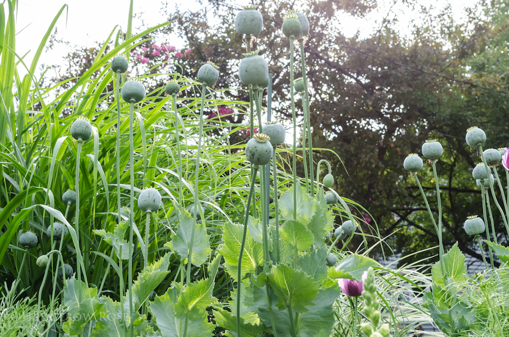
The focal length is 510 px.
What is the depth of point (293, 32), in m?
0.886
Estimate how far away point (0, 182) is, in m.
1.451
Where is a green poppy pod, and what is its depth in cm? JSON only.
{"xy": [253, 69], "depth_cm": 79.8}
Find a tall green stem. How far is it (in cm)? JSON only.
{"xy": [195, 180], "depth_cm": 93.7}
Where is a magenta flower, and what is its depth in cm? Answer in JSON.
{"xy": [352, 286], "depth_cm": 112.4}
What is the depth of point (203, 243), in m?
0.981
